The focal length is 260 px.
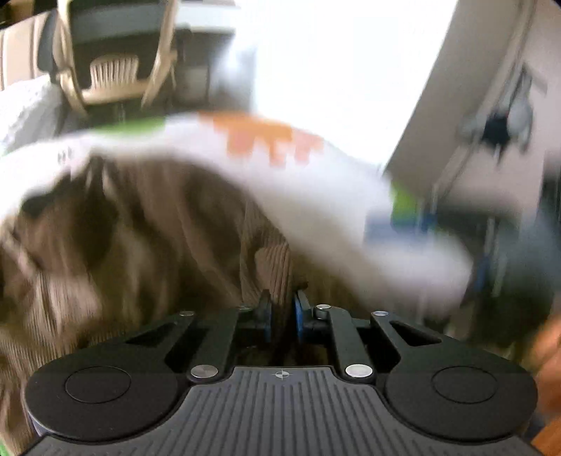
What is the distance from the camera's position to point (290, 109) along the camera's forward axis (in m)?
0.986

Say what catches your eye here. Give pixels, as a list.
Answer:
- garment [270,266]

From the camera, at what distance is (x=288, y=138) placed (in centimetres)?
43.9

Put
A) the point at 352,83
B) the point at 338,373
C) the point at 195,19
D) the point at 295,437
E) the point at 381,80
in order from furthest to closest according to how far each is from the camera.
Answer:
1. the point at 195,19
2. the point at 352,83
3. the point at 381,80
4. the point at 338,373
5. the point at 295,437

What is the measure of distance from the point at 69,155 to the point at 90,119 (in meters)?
0.703

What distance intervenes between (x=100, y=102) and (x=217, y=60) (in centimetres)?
101.5

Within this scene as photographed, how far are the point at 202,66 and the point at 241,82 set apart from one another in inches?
20.96

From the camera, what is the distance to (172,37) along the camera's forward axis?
0.731 metres

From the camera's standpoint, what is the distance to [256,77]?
112.4 centimetres

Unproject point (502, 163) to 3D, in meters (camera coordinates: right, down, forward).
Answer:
(0.856, -0.273, 0.737)

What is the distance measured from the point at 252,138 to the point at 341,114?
1.635 ft

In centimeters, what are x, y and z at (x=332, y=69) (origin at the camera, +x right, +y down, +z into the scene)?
(16.3, -54.1, 73.8)

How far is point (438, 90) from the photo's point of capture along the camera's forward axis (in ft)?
1.791

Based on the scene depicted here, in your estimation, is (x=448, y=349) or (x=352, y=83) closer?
(x=448, y=349)

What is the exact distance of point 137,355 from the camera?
6.3 cm

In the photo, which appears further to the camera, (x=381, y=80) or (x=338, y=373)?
(x=381, y=80)

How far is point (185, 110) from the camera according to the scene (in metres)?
1.632

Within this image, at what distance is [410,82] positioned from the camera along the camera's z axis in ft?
1.759
